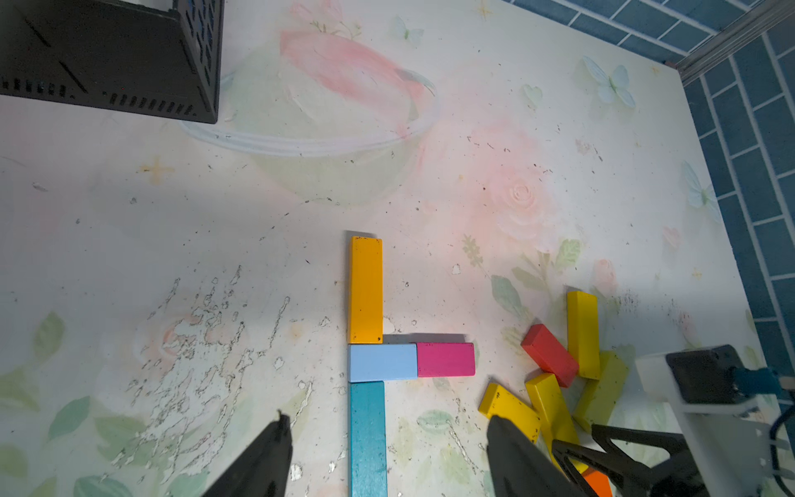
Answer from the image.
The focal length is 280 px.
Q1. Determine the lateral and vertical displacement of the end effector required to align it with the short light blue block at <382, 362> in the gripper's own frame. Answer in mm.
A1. 7 millimetres to the left and 92 millimetres down

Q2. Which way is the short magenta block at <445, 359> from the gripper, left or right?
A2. right

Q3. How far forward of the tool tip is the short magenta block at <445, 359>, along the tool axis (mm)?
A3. 126 millimetres

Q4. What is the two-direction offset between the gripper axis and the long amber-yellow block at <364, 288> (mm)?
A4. 23 millimetres to the left and 45 millimetres down

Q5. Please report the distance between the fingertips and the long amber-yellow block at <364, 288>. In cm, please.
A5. 15.4 centimetres

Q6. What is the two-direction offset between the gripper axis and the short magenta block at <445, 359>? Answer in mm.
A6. 50 millimetres to the right and 104 millimetres down

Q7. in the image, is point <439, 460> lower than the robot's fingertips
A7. yes

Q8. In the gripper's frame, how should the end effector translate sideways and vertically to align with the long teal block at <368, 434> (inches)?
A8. 0.7 inches to the left and 5.1 inches down

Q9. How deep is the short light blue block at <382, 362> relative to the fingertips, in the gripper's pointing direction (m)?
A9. 0.112 metres

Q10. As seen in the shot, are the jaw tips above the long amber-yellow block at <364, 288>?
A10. no

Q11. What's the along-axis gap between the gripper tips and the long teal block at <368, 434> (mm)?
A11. 78 millimetres

